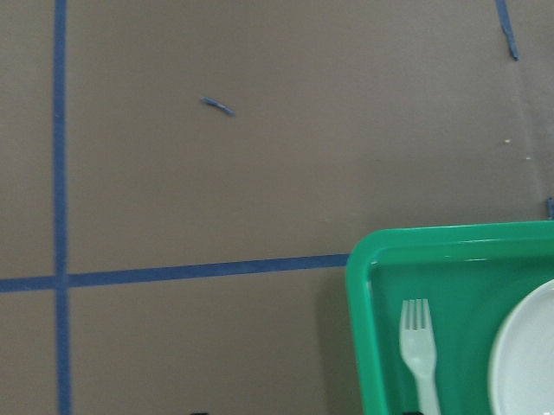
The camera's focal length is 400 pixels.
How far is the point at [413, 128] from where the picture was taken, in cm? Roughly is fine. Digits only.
35
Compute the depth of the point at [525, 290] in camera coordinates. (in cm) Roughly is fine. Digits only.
33
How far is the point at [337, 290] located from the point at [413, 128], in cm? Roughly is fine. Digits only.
15
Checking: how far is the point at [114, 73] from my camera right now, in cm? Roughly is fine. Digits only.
33
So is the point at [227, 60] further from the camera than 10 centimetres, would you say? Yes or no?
yes
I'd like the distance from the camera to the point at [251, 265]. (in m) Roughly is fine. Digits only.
0.31
